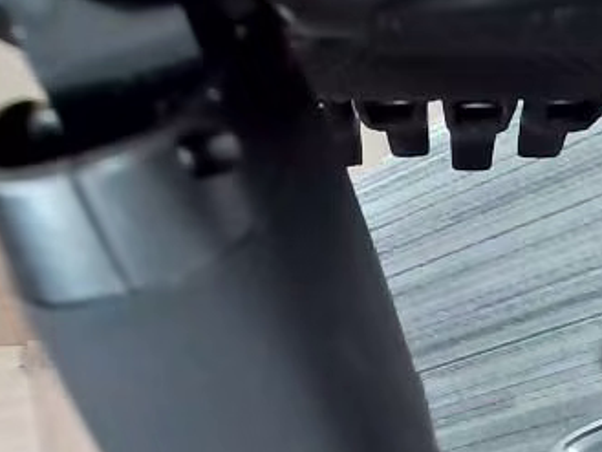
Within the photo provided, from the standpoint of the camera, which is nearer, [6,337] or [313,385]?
[313,385]

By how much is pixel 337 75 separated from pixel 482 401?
0.582 meters

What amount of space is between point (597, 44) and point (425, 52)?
0.019m

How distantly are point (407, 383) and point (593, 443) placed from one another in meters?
0.084

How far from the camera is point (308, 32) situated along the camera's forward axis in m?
0.057

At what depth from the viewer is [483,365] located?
579mm

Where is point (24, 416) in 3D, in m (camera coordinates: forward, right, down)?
(0.794, -0.349, 0.247)

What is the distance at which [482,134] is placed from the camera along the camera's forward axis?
4.21 inches

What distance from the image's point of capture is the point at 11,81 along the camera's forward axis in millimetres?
356

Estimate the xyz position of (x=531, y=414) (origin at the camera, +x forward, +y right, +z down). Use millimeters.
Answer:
(544, 241, 199)

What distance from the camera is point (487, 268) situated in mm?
591

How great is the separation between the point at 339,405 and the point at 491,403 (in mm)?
577

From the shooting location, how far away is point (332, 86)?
70 millimetres

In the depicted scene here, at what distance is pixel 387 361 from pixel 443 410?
58.8cm

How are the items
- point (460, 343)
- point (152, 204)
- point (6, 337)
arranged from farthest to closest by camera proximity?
point (6, 337)
point (460, 343)
point (152, 204)

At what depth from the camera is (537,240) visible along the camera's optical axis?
0.565 metres

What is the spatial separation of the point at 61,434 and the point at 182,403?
0.834 metres

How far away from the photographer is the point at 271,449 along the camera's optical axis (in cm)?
5.6

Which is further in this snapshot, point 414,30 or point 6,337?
point 6,337

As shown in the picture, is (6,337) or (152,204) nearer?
(152,204)

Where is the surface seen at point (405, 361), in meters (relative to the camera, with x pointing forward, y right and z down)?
(0.064, 0.012, 0.016)

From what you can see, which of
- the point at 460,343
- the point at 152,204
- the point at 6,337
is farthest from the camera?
the point at 6,337

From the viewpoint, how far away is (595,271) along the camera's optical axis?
529 mm
